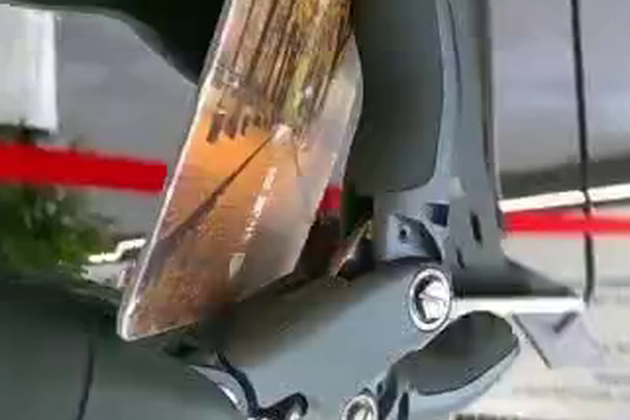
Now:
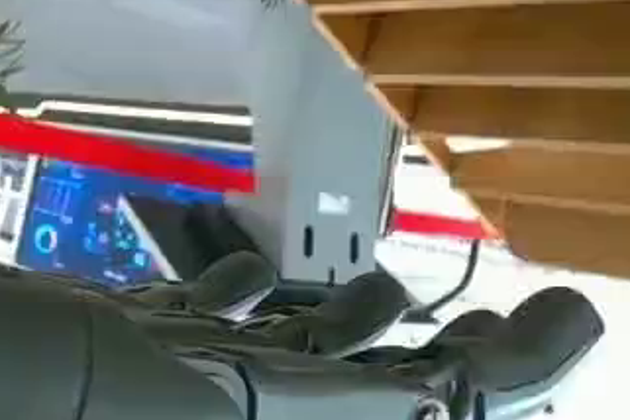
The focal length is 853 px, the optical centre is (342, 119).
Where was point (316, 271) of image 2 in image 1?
[444, 255]
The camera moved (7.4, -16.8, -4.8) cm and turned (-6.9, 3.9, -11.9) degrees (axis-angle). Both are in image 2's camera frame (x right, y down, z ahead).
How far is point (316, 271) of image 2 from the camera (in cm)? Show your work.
Same point in image 1: (444, 255)
Lens distortion: small
With the camera's turn undone = (444, 255) rotated by (6.9, -3.9, 11.9) degrees = (366, 163)
Disparity in y = 163 − 271 = -108 px
Pixels from centre = 163 − 119 = 44 px
Depth = (focal length × move down − pixels from centre × move ahead) / disparity = (853 × (-16.8) − 44 × (-4.8)) / (-108) = (-14330.4 − (-211.2)) / (-108) = -14119.2 / (-108) = 130.7 cm
